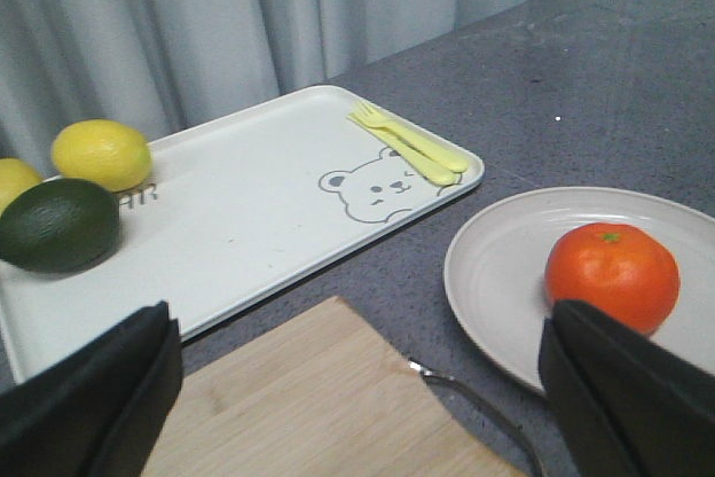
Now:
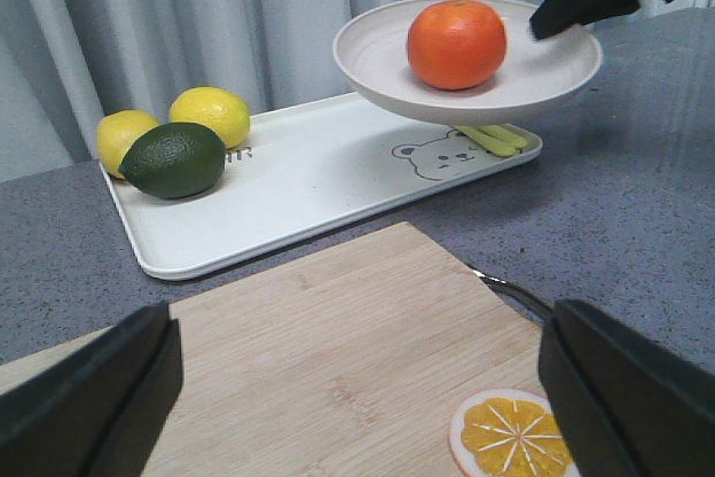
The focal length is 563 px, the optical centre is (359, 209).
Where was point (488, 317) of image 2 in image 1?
[434, 441]
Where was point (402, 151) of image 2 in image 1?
[331, 182]
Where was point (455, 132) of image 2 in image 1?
[388, 150]
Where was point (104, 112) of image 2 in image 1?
out of view
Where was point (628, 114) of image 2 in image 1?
[572, 114]
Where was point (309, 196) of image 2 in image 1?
[225, 255]
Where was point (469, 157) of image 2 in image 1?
[405, 187]
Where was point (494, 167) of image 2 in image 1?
[434, 203]
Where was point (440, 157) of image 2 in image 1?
[373, 189]
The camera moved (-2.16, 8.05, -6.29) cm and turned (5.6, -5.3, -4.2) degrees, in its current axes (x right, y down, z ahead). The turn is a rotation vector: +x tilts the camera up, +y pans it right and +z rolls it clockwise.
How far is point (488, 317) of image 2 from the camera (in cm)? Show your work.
Match in image 1: (434, 441)
Lens distortion: small
With the camera's turn undone = (434, 441) rotated by (-5.6, 5.3, 4.2) degrees = (472, 520)
Shift in y = 520 − 317 = 203 px
Pixels from centre = 520 − 209 = 311 px
Depth = (focal length × move down − pixels from centre × move ahead) / shift = (563 × 8.05 − 311 × (-6.29)) / 203 = (4532.15 − (-1956.19)) / 203 = 6488.34 / 203 = 32.0 cm
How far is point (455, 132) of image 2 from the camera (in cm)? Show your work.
Match in image 1: (388, 150)
Lens distortion: small
With the camera's turn undone = (388, 150) rotated by (-5.6, 5.3, 4.2) degrees = (443, 209)
Shift in y = 209 − 132 = 77 px
Pixels from centre = 209 − 209 = 0 px
Depth = (focal length × move down − pixels from centre × move ahead) / shift = (563 × 8.05 − 0 × (-6.29)) / 77 = (4532.15 − 0) / 77 = 4532.15 / 77 = 58.9 cm
